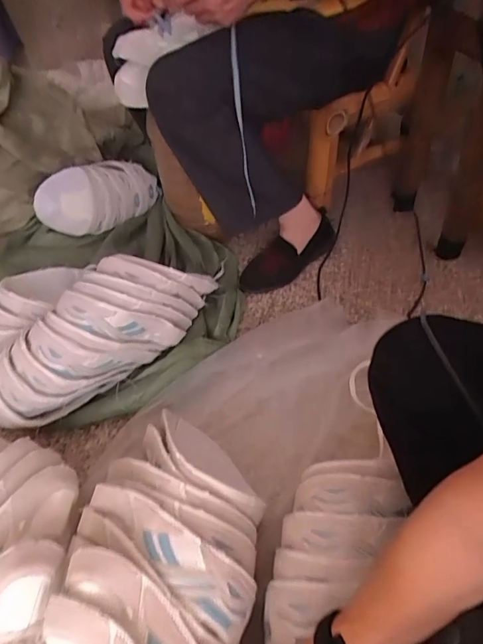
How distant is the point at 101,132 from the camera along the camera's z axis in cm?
112.3

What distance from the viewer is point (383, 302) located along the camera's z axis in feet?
2.931

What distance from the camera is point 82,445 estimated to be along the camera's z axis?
0.729 meters

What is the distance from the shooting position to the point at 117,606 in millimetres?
432

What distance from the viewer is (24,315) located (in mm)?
763

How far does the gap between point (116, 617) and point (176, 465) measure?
6.41 inches

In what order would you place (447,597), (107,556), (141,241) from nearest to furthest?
(447,597), (107,556), (141,241)

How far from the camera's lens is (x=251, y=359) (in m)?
0.764

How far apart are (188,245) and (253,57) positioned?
0.393 meters

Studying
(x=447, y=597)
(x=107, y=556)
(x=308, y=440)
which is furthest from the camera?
(x=308, y=440)

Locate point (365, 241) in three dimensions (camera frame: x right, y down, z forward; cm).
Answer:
(27.6, -17.9, 98.9)

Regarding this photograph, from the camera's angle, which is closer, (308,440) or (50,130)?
(308,440)

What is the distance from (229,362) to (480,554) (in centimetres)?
50.1

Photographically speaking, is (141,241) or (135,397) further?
(141,241)

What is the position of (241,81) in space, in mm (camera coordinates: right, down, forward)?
(-1, -379, 702)

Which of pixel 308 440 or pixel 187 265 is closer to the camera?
pixel 308 440

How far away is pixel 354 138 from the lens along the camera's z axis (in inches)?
38.22

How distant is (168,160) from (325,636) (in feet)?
2.568

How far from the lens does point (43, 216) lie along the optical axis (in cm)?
108.8

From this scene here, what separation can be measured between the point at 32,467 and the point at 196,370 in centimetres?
28.1

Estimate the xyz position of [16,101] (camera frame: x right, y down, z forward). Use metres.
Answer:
(-0.499, -0.489, 0.992)

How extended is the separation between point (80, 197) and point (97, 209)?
46 millimetres

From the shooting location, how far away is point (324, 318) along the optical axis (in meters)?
0.816
